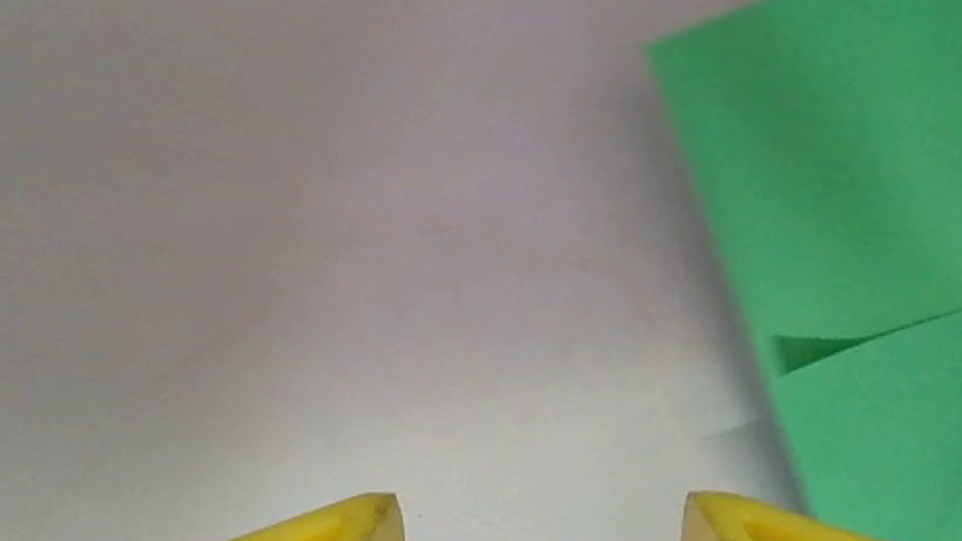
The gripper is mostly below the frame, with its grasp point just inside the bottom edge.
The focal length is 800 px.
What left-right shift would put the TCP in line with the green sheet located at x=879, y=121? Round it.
Roughly 9 centimetres to the right.
